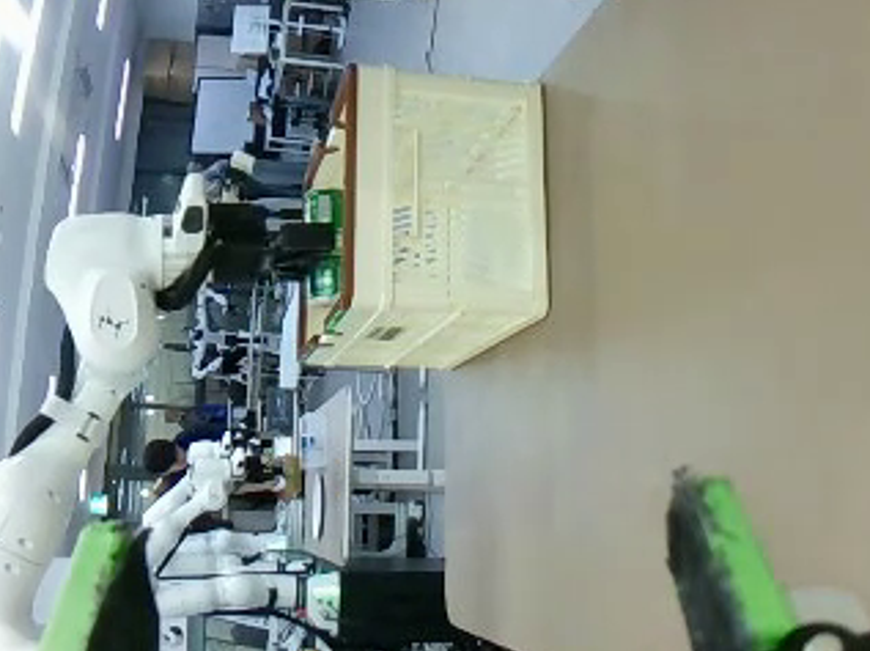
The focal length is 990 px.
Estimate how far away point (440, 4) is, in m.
4.911
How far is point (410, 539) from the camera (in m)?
4.495
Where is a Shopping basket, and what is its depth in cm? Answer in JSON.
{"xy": [437, 215], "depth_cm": 96.2}
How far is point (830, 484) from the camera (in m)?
0.509
